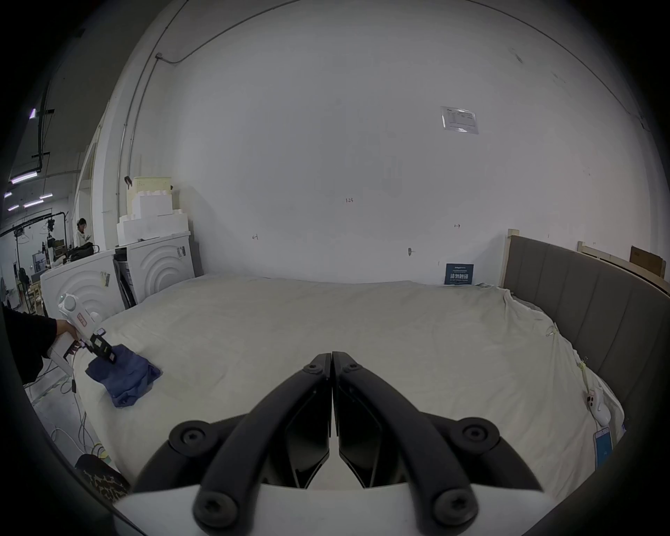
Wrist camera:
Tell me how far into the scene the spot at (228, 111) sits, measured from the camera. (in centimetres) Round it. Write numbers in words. one hundred six centimetres
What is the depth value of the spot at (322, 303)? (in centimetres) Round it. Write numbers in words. eighty-four centimetres
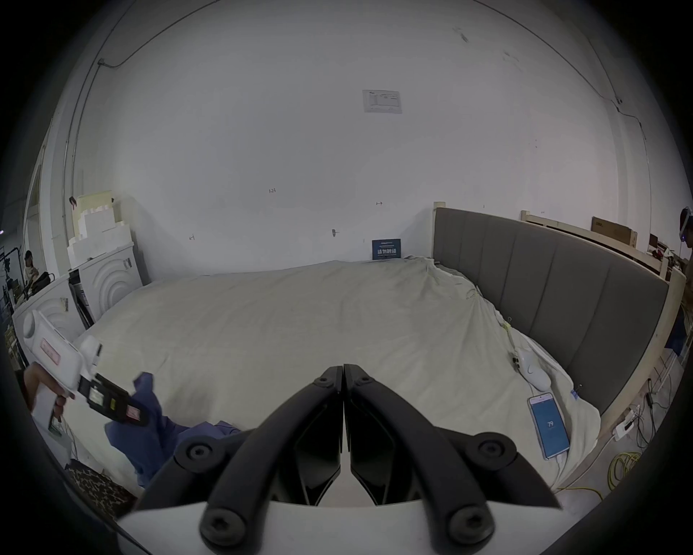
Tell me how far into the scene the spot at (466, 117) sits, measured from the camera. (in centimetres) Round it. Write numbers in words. ninety-two centimetres
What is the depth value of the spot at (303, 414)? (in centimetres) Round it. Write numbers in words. six centimetres
